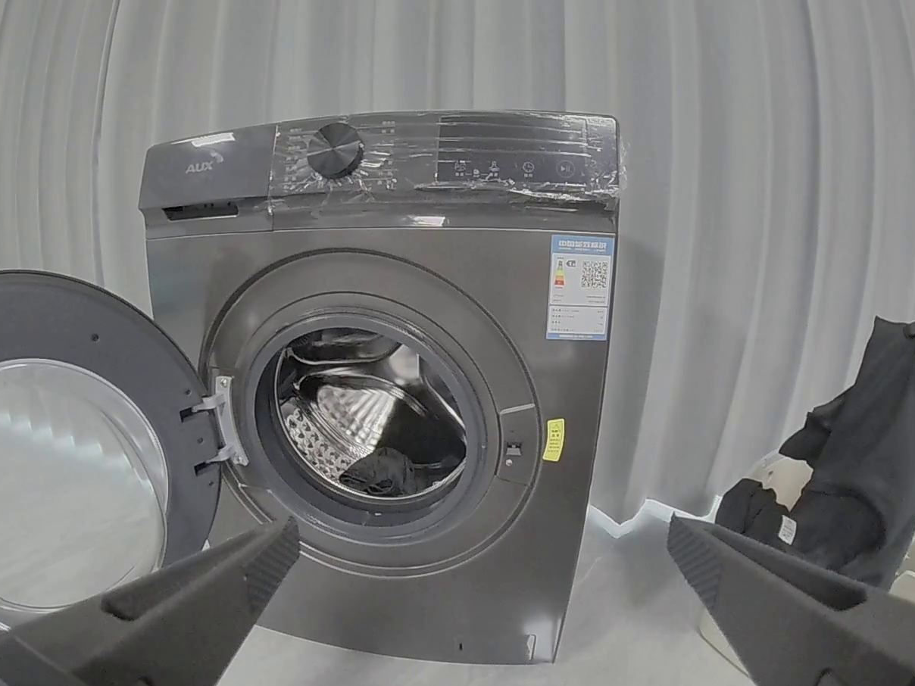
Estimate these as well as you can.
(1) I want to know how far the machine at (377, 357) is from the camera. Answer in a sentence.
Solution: I'd say 76 cm.
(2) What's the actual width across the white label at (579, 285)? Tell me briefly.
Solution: 7 cm
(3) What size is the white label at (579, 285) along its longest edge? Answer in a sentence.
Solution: It comes to about 11 cm.
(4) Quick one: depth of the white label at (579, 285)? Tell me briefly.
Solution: Roughly 40 cm.
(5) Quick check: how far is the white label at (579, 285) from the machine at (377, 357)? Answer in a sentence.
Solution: My estimate is 48 cm.
